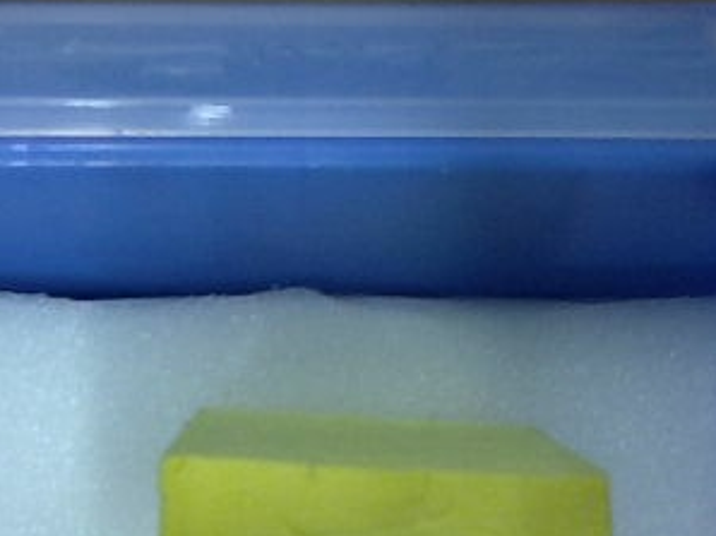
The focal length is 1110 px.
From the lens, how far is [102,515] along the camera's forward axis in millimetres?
209

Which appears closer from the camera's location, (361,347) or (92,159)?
(92,159)

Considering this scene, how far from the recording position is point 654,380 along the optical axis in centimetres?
21.5

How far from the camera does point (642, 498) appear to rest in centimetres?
21.3

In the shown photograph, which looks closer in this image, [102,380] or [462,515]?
[462,515]

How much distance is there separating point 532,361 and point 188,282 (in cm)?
6.8

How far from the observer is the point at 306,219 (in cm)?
19.4

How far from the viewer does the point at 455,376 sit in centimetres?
21.3

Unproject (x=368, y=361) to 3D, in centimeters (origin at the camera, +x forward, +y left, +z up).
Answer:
(21.0, -0.2, -1.8)

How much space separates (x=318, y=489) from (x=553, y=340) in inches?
2.89

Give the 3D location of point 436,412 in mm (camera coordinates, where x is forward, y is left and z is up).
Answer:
(212, -15, -27)

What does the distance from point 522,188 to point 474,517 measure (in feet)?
0.18

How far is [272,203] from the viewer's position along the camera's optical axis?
18.8cm

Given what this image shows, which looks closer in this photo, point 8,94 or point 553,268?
point 8,94

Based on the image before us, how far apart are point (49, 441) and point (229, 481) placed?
0.218 feet

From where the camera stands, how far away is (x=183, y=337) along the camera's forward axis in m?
0.21

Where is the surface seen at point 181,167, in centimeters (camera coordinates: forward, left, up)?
(17.7, 2.8, 1.6)

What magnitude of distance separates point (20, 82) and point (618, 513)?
0.438ft

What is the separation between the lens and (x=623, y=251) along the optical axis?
0.20 m

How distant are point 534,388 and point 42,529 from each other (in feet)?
0.32

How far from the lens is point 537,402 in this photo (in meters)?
0.21
